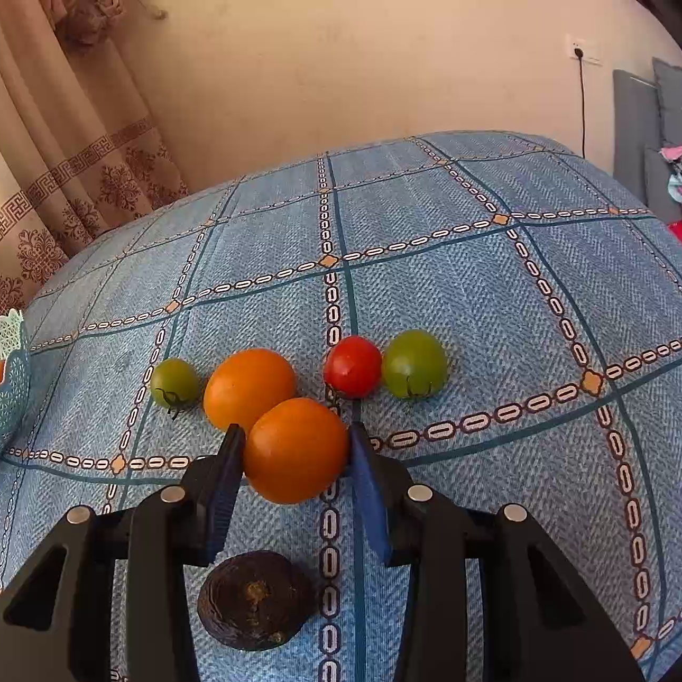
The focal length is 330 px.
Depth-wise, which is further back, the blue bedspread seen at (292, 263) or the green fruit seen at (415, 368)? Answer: blue bedspread
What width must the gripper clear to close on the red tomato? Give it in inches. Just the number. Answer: 1.0
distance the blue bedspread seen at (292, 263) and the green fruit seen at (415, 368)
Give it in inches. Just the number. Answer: 5.2
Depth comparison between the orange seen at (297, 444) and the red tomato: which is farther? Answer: red tomato
